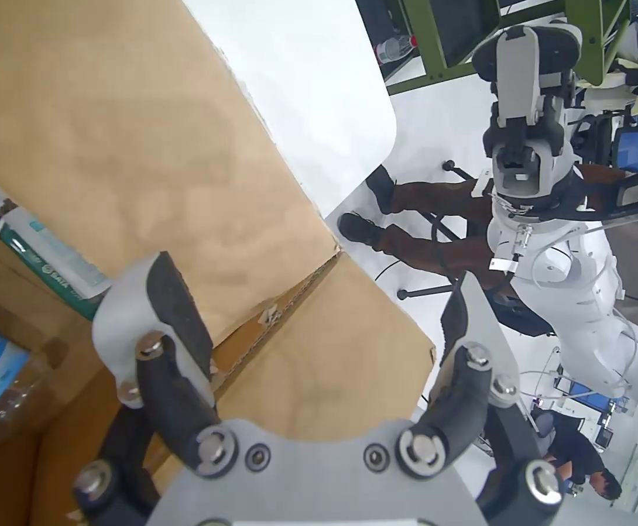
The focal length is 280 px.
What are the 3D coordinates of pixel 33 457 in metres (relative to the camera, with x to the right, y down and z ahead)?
(-0.242, 0.164, 0.214)

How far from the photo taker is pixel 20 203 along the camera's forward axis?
0.388ft

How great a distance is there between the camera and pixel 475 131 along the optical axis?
5.630 feet

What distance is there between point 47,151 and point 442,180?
174.5 centimetres

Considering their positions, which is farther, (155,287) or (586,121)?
(586,121)

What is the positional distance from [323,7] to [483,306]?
15.38 inches

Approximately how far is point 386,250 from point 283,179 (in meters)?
1.06

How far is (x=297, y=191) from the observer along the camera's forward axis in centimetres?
17.9

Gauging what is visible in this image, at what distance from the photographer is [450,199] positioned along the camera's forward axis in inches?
38.71

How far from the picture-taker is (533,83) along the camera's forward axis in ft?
0.52

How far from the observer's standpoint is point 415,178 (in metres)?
1.44

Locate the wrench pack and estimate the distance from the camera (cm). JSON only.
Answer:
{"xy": [51, 254], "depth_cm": 20.4}

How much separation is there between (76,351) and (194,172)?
234 millimetres

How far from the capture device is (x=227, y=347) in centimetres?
19.7

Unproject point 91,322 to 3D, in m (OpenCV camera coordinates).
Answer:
(-0.214, 0.056, 0.256)

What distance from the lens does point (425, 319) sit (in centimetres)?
166.1

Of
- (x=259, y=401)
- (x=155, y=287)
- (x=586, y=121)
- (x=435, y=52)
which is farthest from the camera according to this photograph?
(x=586, y=121)
